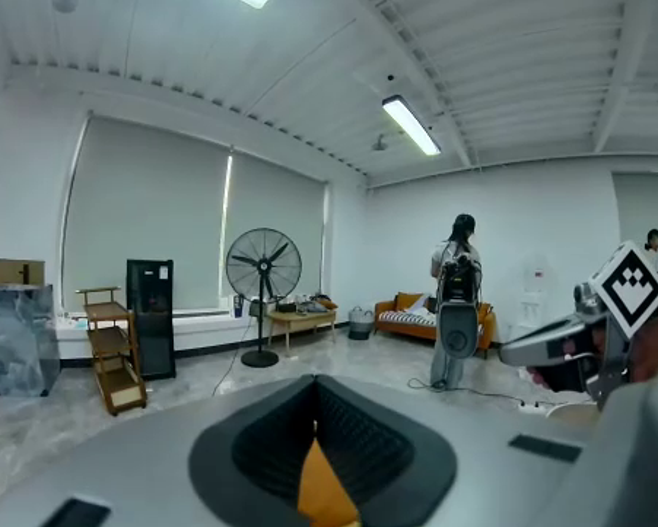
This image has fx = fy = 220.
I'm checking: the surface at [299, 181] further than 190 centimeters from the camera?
Yes
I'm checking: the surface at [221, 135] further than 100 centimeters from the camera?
Yes
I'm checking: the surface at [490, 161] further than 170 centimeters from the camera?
Yes
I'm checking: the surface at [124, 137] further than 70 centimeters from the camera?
Yes
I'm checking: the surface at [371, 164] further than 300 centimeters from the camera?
Yes
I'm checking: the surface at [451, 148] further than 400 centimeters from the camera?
No
